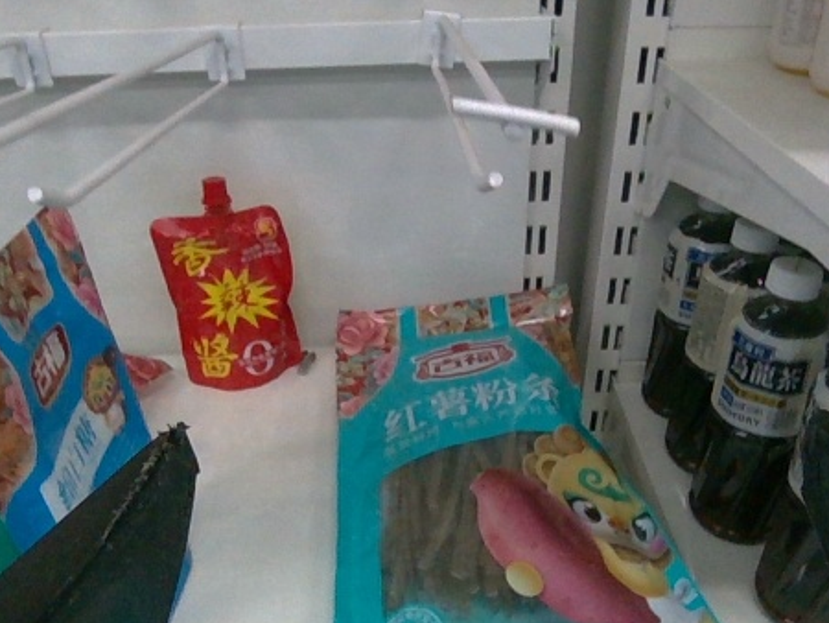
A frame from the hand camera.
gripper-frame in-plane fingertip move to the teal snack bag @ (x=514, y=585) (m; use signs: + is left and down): (-0.04, 0.25)
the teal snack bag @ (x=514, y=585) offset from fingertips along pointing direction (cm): 18
